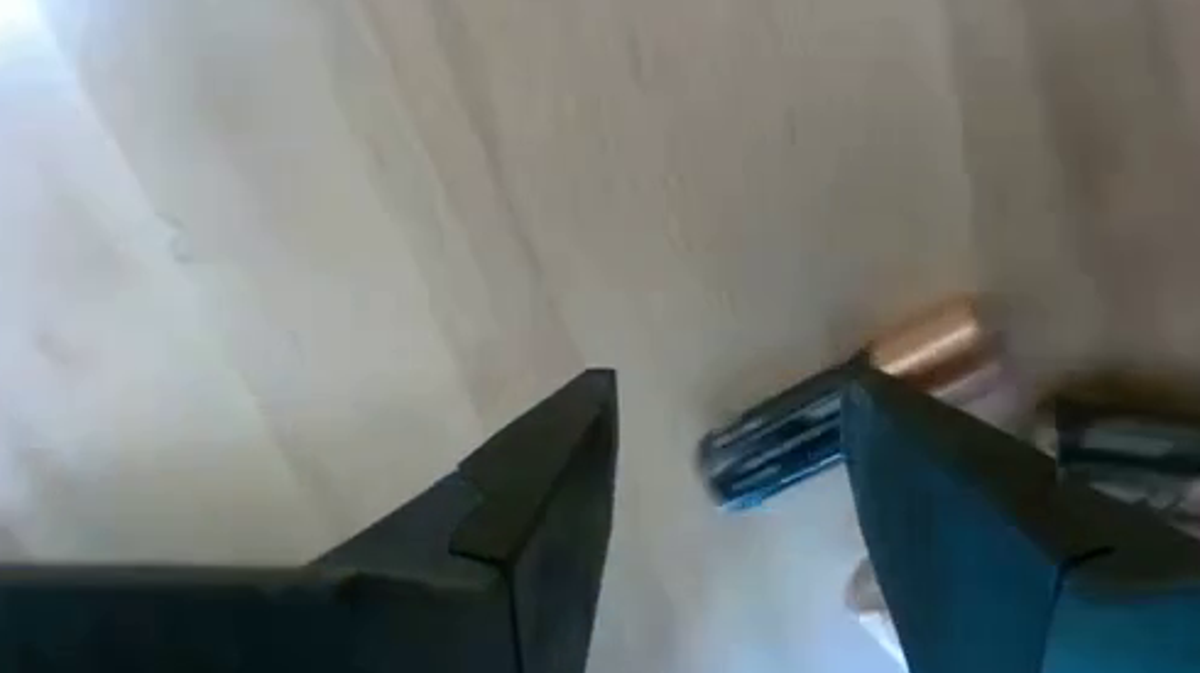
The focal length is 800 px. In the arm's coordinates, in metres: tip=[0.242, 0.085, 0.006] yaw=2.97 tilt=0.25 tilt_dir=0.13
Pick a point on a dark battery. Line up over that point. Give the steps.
Dark battery: at (743, 463)
Where the gripper would land: (761, 341)
Gap right in the picture ≈ -0.002 m
Gap up in the picture ≈ -0.020 m
Picture right, in the arm's axes = (cos(yaw), sin(yaw)) = (cos(2.97), sin(2.97)) = (-0.985, 0.171)
Picture up, in the arm's axes = (-sin(yaw), cos(yaw)) = (-0.171, -0.985)
Move = gap right × picture right + gap up × picture up = -0.002 × (-0.985, 0.171) + (-0.020) × (-0.171, -0.985) = (0.005, 0.019) m
Goal = tip + move = (0.242, 0.085) + (0.005, 0.019) = (0.247, 0.104) m
Length of the move = √(0.005² + 0.019²) = 0.01965 m
Lined up before the move (within 0.02 m)? 0.01965 < 0.02, so yes
